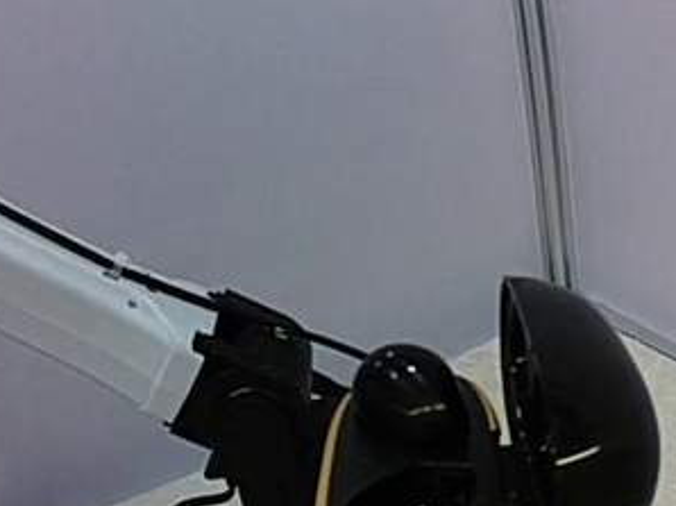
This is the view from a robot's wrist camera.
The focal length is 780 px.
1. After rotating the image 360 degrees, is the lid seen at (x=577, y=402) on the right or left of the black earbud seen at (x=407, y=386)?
right
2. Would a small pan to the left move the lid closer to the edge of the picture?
yes
